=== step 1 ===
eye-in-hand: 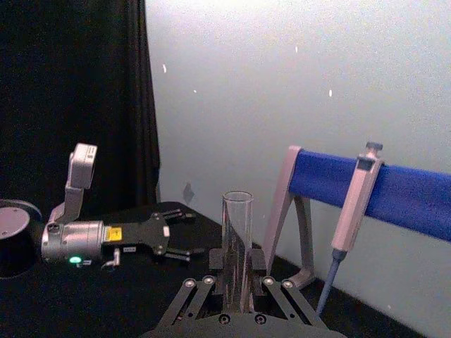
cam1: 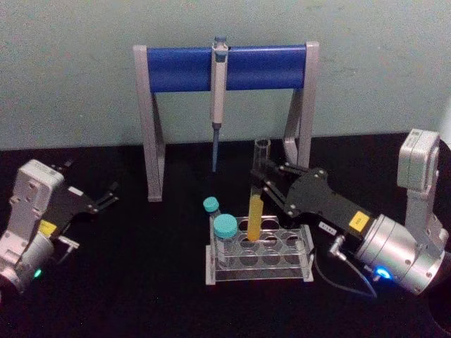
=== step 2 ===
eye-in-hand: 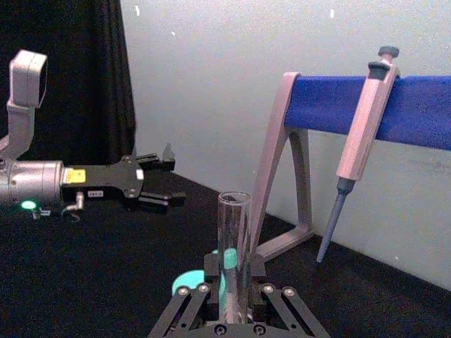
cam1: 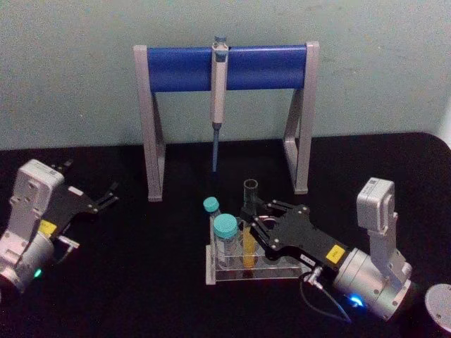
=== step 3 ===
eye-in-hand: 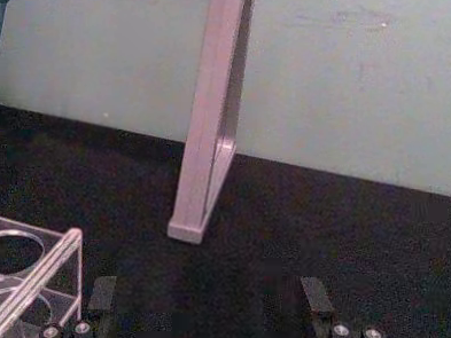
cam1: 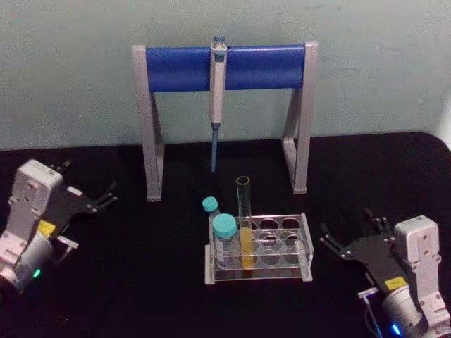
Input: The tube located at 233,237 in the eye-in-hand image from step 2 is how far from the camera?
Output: The depth of the tube located at 233,237 in the eye-in-hand image from step 2 is 14.0 cm.
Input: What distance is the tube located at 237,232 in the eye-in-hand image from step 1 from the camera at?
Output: The range from the camera to the tube located at 237,232 in the eye-in-hand image from step 1 is 14.0 cm.
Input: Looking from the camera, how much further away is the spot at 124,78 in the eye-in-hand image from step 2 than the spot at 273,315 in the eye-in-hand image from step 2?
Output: Relative to the camera, the spot at 124,78 in the eye-in-hand image from step 2 is deeper than the spot at 273,315 in the eye-in-hand image from step 2 by 80.9 cm.
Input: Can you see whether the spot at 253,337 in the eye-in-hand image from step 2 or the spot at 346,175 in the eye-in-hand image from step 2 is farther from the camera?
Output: In terms of distance to the camera, between the spot at 253,337 in the eye-in-hand image from step 2 and the spot at 346,175 in the eye-in-hand image from step 2 the larger belongs to the spot at 346,175 in the eye-in-hand image from step 2.
